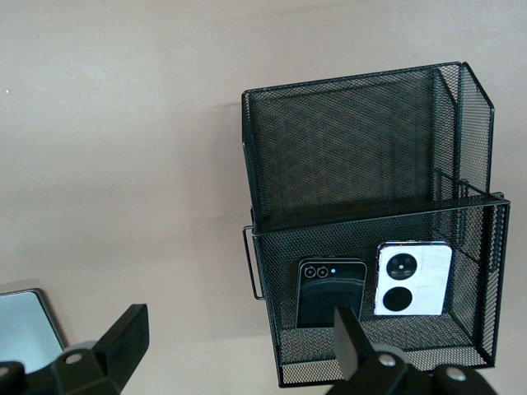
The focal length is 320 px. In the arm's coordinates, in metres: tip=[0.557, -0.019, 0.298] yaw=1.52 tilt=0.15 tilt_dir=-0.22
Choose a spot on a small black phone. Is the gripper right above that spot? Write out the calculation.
Small black phone: at (330, 281)
Spot straight below the gripper: (258, 207)
Error right in the image ≈ 0.077 m
Error up in the image ≈ -0.072 m
Image right, in the arm's axes = (cos(yaw), sin(yaw)) = (cos(1.52), sin(1.52)) = (0.051, 0.999)
Image up, in the arm's axes = (-sin(yaw), cos(yaw)) = (-0.999, 0.051)
Move = error right * image right + error up * image up = 0.077 * (0.051, 0.999) + (-0.072) * (-0.999, 0.051) = (0.076, 0.073) m
New position = tip + move = (0.557, -0.019) + (0.076, 0.073) = (0.633, 0.054) m
Length of the move = sqrt(0.076^2 + 0.073^2) = 0.105 m
Lined up (within 0.02 m)? 0.105 >= 0.02, so no
